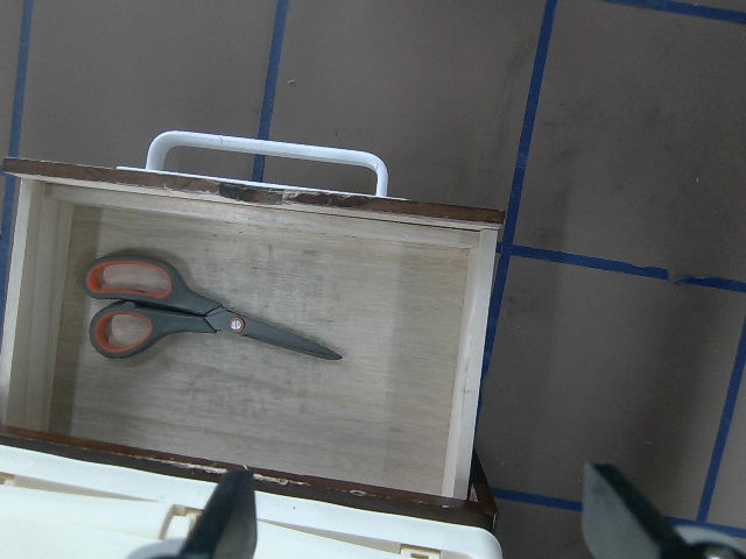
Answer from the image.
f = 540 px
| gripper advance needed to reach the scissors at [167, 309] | 24.0cm |
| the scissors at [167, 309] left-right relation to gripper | left |
